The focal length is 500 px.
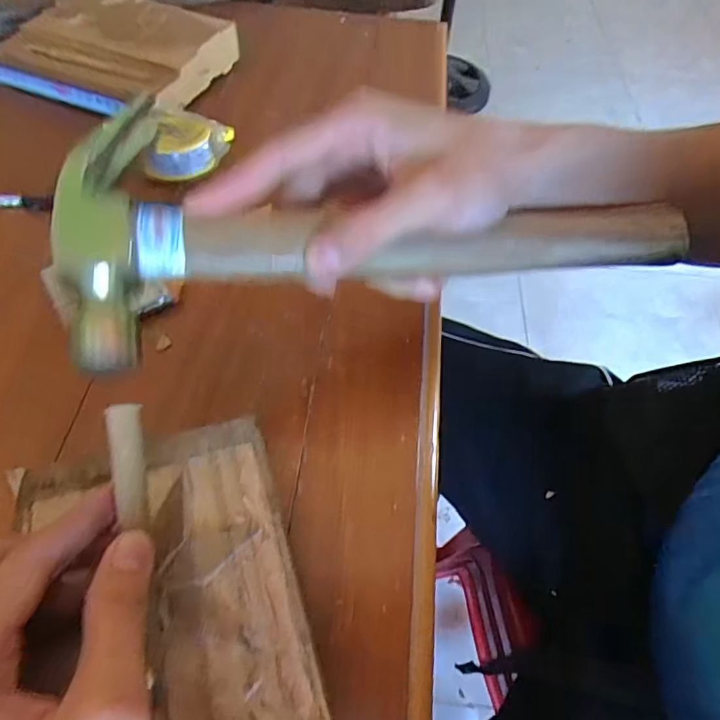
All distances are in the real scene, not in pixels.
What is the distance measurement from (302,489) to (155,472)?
77 millimetres

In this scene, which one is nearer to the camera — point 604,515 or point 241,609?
point 241,609

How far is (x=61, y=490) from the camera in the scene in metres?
0.223

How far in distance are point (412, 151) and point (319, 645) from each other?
229mm

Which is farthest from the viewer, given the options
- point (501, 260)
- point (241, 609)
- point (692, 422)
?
point (692, 422)

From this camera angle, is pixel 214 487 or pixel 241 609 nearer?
pixel 241 609

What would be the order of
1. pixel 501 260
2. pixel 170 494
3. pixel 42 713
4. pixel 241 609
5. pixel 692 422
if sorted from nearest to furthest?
pixel 42 713
pixel 241 609
pixel 170 494
pixel 501 260
pixel 692 422

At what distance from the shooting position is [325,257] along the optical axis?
217 mm

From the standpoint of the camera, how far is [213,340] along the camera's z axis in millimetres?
321

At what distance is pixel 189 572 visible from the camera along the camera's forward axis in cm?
21.1

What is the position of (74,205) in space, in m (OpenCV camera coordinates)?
(-0.112, -0.061, 0.196)

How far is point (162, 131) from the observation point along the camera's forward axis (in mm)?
371

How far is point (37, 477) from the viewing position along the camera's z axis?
22.7cm

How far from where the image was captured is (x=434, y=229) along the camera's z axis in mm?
223

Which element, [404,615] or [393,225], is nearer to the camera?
[393,225]

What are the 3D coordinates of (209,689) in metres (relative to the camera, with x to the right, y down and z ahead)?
(-0.058, 0.126, 0.191)

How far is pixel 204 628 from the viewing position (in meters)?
0.200

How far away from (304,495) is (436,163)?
0.178 meters

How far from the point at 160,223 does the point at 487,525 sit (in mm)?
395

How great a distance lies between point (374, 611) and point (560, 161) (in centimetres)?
24.2

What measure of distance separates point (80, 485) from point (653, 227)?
315 millimetres

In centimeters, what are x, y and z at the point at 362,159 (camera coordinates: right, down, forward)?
(0.1, -9.1, 22.6)

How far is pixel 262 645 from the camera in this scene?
0.199 m
